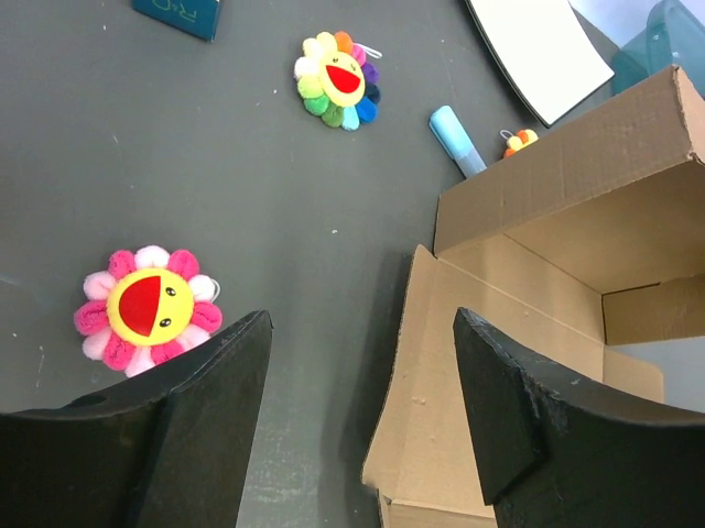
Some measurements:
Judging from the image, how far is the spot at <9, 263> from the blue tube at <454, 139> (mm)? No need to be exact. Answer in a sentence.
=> My estimate is 321 millimetres.
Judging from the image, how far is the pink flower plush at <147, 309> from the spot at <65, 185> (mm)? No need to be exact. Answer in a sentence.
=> My estimate is 79 millimetres.
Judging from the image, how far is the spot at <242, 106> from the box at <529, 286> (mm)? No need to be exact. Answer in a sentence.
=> My estimate is 301 millimetres.
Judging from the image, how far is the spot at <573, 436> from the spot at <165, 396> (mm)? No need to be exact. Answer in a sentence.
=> My estimate is 68 millimetres.
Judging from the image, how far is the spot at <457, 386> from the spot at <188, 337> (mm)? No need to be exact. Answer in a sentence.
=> My estimate is 214 millimetres.
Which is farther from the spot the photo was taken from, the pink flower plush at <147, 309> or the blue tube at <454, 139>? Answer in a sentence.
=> I think the blue tube.
